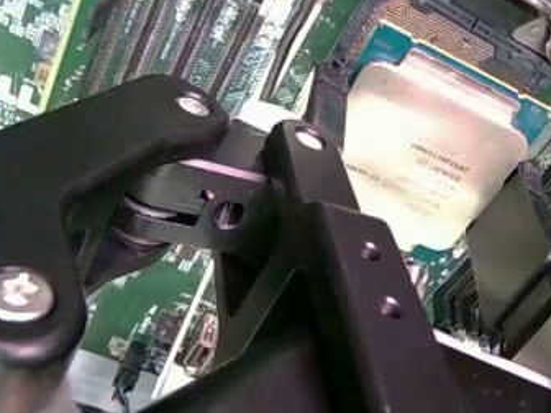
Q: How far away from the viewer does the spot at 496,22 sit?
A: Around 6.0 inches.
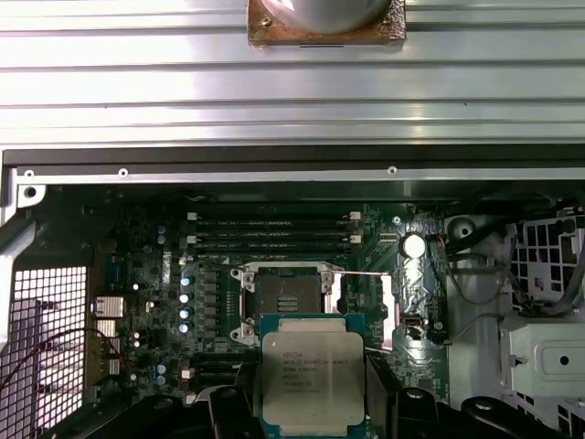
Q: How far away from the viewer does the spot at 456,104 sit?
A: Around 13.9 inches.
